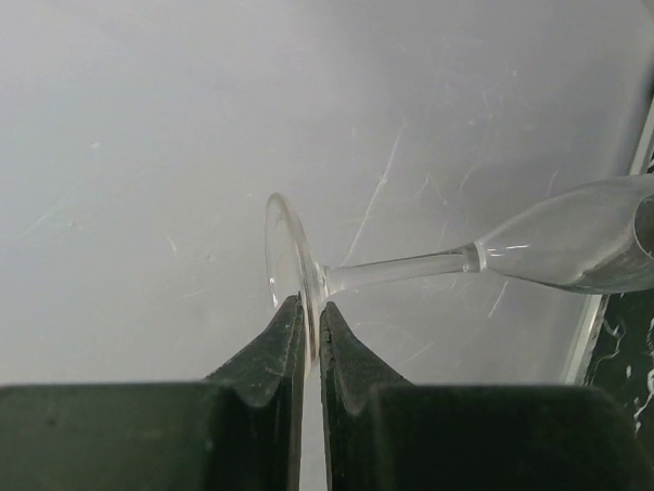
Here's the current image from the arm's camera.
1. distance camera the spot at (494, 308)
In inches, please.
From the lens, the spot at (494, 308) is about 16.2 in away.
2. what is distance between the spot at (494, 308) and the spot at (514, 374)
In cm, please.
Between the spot at (494, 308) and the spot at (514, 374), the distance is 9.8 cm.
